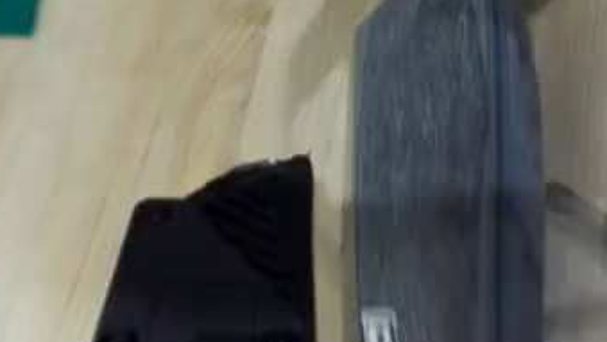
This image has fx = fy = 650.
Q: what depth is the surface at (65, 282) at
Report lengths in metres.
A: 0.333
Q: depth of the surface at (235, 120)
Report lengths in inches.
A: 13.3
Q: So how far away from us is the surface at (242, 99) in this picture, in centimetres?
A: 34.0
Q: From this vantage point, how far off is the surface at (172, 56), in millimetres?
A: 349
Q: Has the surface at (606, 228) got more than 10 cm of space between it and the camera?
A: yes
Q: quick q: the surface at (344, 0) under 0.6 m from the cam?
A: yes
